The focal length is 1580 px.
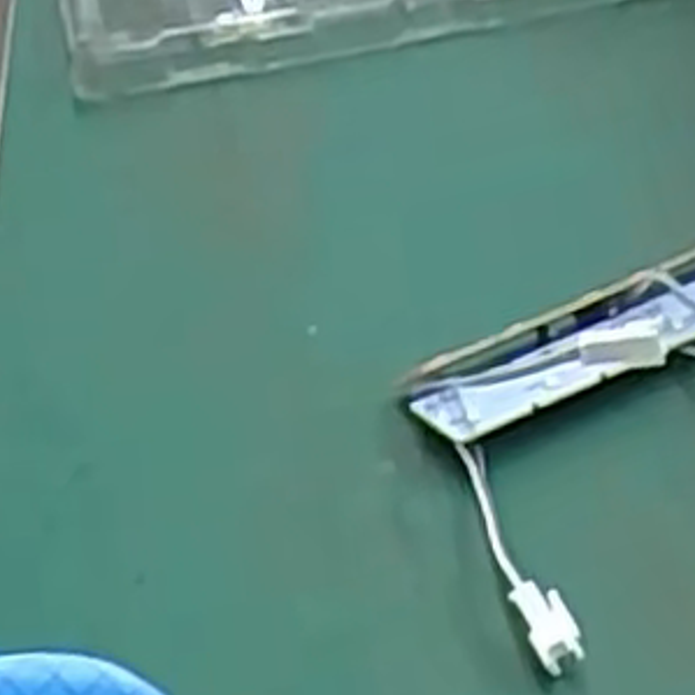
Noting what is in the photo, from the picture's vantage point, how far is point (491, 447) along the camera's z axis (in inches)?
15.35

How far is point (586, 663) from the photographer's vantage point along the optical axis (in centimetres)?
32.8

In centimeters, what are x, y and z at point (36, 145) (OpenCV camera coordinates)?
(-12.4, -8.1, 65.1)

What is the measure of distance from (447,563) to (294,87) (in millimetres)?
316

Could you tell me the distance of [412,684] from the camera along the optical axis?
13.09 inches

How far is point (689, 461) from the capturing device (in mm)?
382

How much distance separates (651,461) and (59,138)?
344 millimetres

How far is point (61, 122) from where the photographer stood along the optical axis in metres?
0.644

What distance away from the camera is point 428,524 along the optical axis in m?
0.380

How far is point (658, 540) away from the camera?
0.361m

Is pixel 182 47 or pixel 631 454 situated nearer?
pixel 631 454

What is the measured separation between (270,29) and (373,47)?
0.137ft

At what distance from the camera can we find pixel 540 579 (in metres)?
0.338

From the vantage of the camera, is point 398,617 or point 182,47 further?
point 182,47

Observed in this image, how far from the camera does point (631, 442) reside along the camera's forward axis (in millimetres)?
393

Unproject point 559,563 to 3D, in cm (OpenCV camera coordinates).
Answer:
(4.7, 4.8, 35.1)

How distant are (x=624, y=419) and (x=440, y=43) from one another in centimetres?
28.3

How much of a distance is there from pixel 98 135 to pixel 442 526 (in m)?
0.320

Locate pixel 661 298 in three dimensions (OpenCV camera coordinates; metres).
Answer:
(0.085, -0.013, 0.422)

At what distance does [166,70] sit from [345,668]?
354 millimetres
